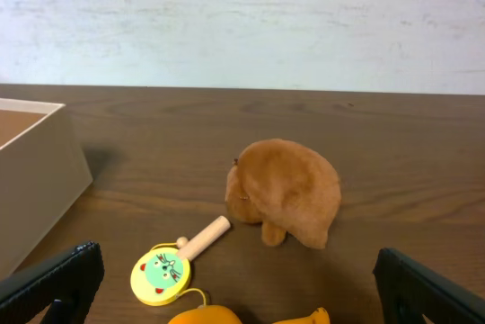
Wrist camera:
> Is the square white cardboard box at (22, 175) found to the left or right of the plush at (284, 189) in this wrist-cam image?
left
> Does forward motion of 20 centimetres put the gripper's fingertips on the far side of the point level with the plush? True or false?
True.
